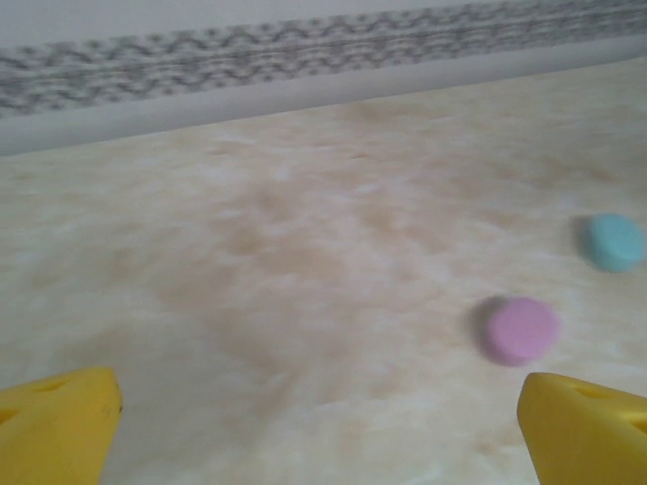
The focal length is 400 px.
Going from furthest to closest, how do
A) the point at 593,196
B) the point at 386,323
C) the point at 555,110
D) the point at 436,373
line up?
the point at 555,110 → the point at 593,196 → the point at 386,323 → the point at 436,373

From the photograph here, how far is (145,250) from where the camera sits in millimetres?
363

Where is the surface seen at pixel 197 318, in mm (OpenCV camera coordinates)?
(-96, 59, 320)

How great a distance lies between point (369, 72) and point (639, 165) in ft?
1.156

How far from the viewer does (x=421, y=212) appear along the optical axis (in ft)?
1.339

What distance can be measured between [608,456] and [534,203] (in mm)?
413

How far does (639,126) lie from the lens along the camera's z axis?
53.3 cm

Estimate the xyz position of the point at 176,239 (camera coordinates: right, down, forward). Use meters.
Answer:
(-0.131, -0.005, 0.372)

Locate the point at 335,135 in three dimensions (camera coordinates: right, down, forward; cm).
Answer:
(2.3, -13.5, 48.7)

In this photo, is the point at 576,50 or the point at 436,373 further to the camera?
the point at 576,50

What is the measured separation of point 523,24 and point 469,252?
0.399 metres

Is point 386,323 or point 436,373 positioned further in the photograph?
point 386,323

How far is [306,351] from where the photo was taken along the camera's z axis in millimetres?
307

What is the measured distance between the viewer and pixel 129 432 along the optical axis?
264mm

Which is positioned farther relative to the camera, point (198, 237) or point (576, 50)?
point (576, 50)

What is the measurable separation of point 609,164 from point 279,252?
0.416 m

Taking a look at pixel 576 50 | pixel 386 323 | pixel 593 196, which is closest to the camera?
pixel 386 323

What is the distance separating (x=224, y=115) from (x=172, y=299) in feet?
0.899

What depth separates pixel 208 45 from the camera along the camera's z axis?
0.440 m

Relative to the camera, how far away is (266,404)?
0.918 feet

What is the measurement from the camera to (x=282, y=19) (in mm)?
447

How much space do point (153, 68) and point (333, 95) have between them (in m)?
0.226

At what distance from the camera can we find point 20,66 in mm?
394
